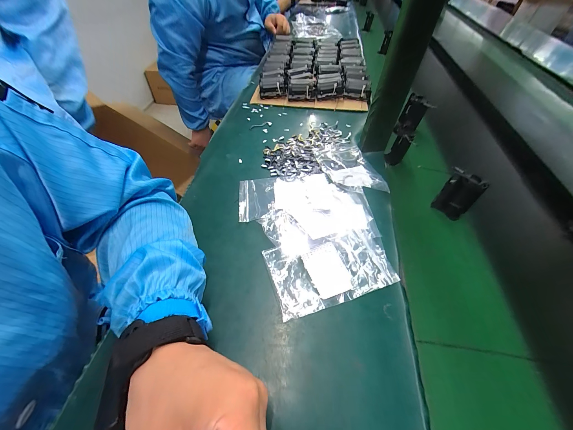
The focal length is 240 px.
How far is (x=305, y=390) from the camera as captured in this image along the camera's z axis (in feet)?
0.781

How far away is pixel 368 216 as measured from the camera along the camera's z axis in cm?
36.9

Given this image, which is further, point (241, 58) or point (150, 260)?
point (241, 58)

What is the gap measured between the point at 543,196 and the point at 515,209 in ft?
0.182

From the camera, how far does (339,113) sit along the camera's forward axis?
1.938 ft

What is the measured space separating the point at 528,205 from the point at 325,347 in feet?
2.037

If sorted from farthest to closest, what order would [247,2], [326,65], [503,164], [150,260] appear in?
[247,2] > [326,65] > [503,164] > [150,260]

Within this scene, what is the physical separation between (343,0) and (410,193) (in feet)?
4.161

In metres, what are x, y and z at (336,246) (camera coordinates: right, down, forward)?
(0.070, 0.044, 0.343)

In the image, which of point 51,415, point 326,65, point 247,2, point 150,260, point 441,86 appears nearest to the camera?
point 150,260

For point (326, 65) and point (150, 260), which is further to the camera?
point (326, 65)

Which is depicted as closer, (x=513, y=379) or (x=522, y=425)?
(x=522, y=425)

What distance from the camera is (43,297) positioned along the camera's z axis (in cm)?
21.1

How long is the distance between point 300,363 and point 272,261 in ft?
0.405

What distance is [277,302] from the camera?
0.962 ft

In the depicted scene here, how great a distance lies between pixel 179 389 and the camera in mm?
148

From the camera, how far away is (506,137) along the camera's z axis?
21.46 inches

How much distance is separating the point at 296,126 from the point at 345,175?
0.630 ft

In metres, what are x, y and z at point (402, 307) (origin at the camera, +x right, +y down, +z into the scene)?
(0.139, 0.111, 0.291)

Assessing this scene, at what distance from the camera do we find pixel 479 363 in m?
0.265

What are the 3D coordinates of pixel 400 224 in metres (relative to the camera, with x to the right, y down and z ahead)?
(0.181, 0.015, 0.386)

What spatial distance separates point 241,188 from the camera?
1.363 feet
